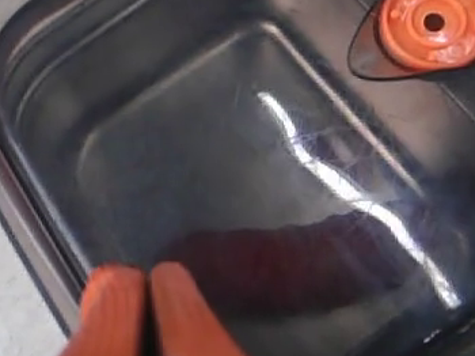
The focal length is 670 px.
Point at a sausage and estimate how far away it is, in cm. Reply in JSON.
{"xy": [304, 256], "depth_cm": 23.4}
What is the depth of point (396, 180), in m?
0.240
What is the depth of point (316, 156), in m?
0.245
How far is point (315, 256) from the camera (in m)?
0.234
